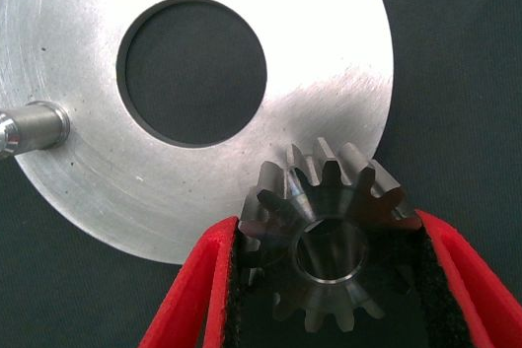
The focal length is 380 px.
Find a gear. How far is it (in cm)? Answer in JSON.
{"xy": [320, 216], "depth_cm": 8.2}
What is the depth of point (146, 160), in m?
0.14
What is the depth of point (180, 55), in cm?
13.5
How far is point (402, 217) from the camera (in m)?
0.08
